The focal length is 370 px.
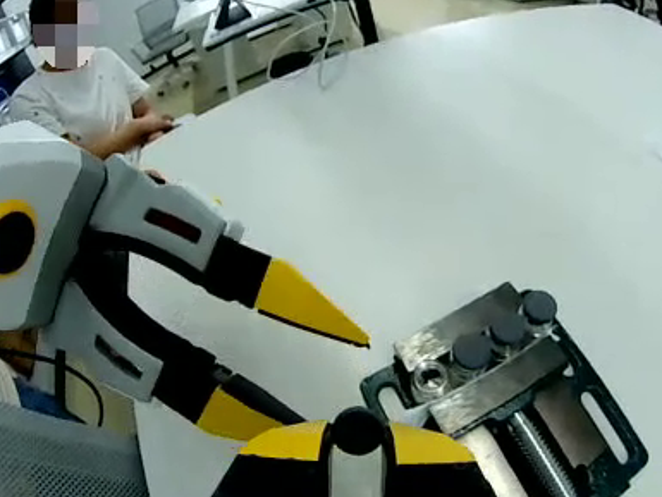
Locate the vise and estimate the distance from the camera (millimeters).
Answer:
(588, 417), 153 millimeters

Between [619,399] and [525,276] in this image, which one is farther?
[525,276]

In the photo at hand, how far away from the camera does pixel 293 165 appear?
0.397 meters

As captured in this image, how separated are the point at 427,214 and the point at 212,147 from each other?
322mm

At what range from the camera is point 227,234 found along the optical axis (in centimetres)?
14.2

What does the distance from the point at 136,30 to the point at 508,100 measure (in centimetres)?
430.2

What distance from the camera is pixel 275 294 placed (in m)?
0.134

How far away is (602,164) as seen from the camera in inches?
11.37

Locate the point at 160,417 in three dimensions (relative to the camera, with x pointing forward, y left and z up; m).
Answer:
(0.246, 0.137, -0.133)

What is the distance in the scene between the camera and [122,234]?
0.430ft

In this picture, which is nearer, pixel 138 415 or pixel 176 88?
pixel 138 415

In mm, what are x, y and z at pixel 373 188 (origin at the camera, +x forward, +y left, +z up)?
(342, -41, 57)

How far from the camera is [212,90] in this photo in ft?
8.854

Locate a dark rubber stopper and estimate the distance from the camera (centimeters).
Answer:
(360,430), 11.9 centimeters

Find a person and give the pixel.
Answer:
(81,73)

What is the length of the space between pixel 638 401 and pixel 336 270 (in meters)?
0.252

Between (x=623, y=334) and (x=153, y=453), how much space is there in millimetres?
360

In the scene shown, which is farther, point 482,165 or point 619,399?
point 482,165

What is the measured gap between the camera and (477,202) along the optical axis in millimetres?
300

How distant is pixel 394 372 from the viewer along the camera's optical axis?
219 millimetres
